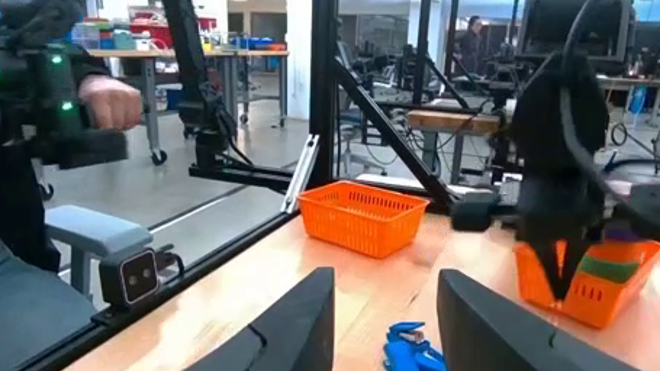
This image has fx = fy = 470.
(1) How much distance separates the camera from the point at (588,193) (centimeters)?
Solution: about 34.2 cm
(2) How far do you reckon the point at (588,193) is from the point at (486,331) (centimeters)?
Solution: about 31.6 cm
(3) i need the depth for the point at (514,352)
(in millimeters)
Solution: about 66 mm
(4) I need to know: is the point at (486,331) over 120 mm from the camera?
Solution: no
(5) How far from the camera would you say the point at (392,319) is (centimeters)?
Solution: about 44.9 cm
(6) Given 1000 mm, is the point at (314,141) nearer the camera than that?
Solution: yes
